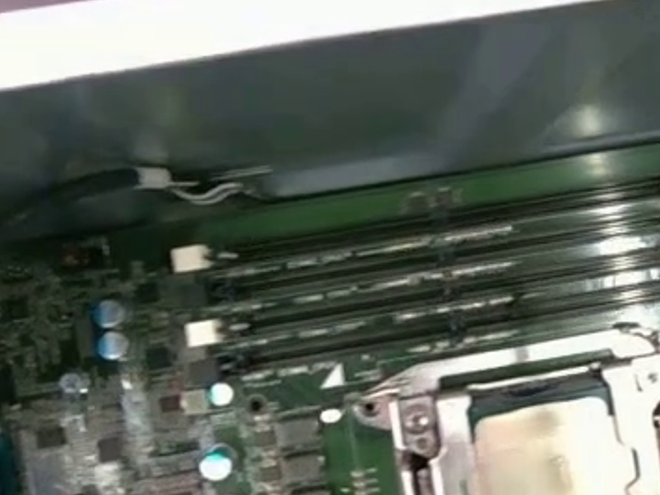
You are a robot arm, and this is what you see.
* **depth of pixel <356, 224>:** 0.22 m
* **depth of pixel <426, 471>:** 0.21 m
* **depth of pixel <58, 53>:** 0.07 m
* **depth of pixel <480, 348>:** 0.21 m
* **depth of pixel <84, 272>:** 0.22 m
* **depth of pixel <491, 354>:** 0.21 m
